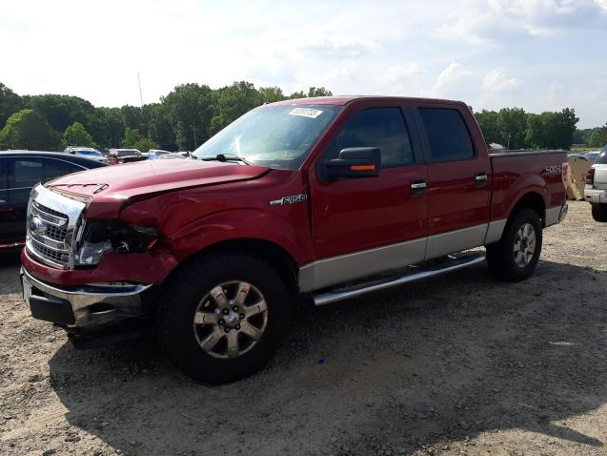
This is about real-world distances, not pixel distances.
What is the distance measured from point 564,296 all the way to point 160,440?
431 centimetres

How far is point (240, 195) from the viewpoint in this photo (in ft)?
10.9

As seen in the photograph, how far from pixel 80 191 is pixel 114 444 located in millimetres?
1578

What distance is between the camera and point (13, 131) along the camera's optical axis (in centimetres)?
7961

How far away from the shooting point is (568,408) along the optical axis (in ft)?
10.2

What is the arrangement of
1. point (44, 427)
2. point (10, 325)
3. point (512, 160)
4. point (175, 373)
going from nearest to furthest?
point (44, 427) < point (175, 373) < point (10, 325) < point (512, 160)

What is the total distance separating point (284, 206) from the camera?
3508 mm

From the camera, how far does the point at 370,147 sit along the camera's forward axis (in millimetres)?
3865

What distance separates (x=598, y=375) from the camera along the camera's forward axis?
3.53 meters

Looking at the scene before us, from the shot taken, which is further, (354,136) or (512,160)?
(512,160)

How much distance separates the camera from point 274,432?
2873mm

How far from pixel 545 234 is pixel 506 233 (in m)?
3.74

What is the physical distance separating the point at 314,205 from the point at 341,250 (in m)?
0.45

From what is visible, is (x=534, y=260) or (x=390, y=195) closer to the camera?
(x=390, y=195)

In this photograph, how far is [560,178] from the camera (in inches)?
239

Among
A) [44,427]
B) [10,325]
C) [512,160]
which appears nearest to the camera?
[44,427]

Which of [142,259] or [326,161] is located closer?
[142,259]

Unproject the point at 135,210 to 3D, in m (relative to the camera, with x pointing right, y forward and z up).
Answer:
(-0.99, 2.95, 0.10)

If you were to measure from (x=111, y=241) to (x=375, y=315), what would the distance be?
2587 mm

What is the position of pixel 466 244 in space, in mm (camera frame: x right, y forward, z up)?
(1629, 4979, -167)

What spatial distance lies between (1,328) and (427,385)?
12.0ft

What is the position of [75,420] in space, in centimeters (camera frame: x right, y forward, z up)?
(-137, 301, -116)

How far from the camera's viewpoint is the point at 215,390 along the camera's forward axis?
130 inches
